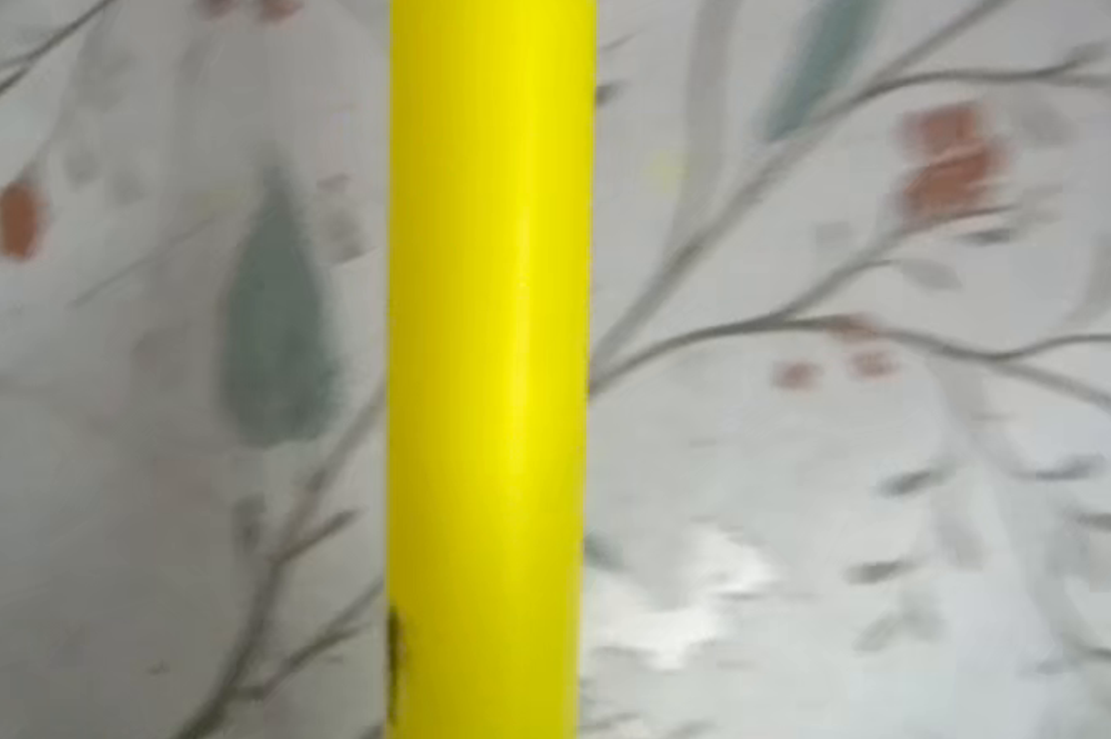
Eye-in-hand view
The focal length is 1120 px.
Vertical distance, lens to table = 5.2 inches
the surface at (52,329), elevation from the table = 0.0 inches
